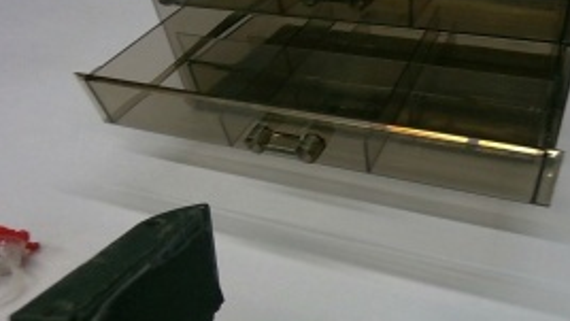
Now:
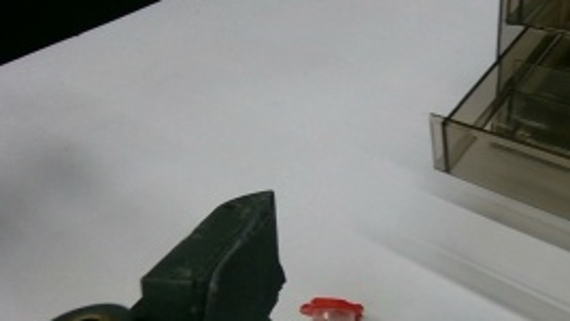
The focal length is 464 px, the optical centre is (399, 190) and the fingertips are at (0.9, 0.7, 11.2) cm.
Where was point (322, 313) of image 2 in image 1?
out of view
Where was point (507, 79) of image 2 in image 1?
[185, 50]
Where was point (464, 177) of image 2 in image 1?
[137, 126]
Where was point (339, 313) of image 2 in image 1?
[4, 241]
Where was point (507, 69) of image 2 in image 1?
[172, 39]
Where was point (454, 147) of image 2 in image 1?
[111, 100]
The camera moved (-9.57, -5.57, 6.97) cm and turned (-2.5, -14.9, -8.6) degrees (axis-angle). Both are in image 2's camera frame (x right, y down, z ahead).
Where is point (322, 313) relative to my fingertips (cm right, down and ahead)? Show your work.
In image 1: out of view, so can't triangulate
Depth ≈ 17.3 cm
Right of the camera = (x - centre x) · depth / focal length = (322 - 399) · 17.3 / 464 = -2.9 cm
Down from the camera = (y - centre y) · depth / focal length = (313 - 190) · 17.3 / 464 = 4.6 cm
From the fingertips = (right, down, depth) - fingertips = (-2.9, 4.6, 17.3) - (0.9, 0.7, 11.2) = (-3.8, 3.9, 6.1) cm
Between the fingers? no
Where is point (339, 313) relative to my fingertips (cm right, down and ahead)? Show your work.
In image 1: (4, 241)
Lens distortion: small
Corrected for the turn = (4, 241) rotated by (2.5, 14.9, 8.6) degrees = (176, 172)
Parallax in x = 176 - 339 = -163 px
Pixels from centre = 176 - 399 = -223 px
Depth = (focal length · move right - pixels from centre · move ahead) / parallax = (464 · (-9.57) - (-223) · 6.97) / (-163) = (-4440.48 - (-1554.31)) / (-163) = -2886.17 / (-163) = 17.7 cm
Right of the camera = (x - centre x) · depth / focal length = (339 - 399) · 17.7 / 464 = -2.3 cm
Down from the camera = (y - centre y) · depth / focal length = (313 - 190) · 17.7 / 464 = 4.7 cm
From the fingertips = (right, down, depth) - fingertips = (-2.3, 4.7, 17.7) - (0.9, 0.7, 11.2) = (-3.2, 4.0, 6.5) cm
Between the fingers? no
